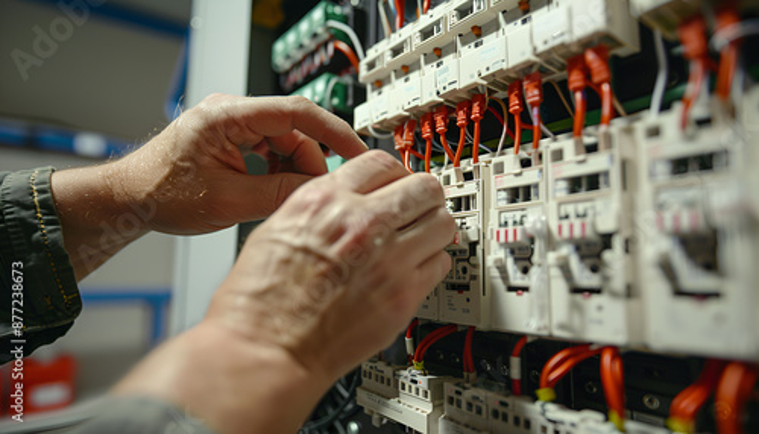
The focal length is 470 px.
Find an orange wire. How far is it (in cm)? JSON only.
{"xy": [727, 50], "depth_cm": 15.9}
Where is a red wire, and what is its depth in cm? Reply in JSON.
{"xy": [692, 88], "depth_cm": 16.9}
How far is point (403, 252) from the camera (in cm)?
20.2
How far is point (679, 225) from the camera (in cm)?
16.2
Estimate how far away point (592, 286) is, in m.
0.190
